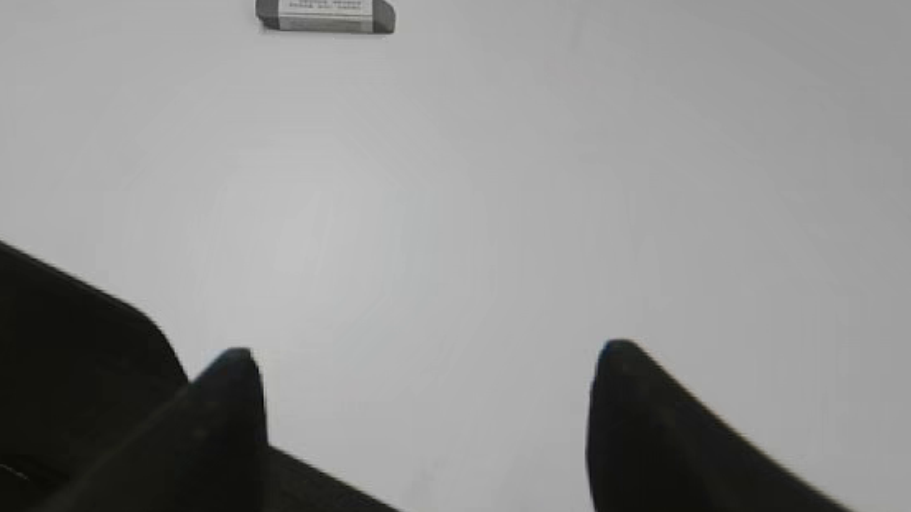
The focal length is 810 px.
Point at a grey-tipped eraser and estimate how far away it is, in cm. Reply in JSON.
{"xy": [282, 10], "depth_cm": 37.5}
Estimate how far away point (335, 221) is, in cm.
34.6
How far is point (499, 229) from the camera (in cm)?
35.0
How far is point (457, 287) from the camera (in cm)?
33.8
